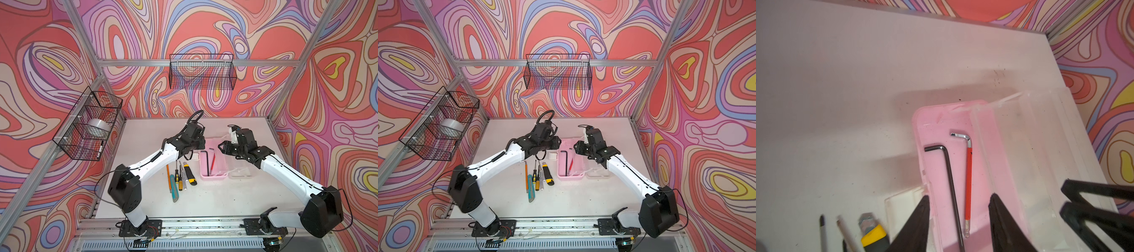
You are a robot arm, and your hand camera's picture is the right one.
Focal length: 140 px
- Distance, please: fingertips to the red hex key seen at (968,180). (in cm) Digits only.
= 20
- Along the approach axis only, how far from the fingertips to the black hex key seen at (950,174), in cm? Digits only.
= 15
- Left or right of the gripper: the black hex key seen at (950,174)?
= left
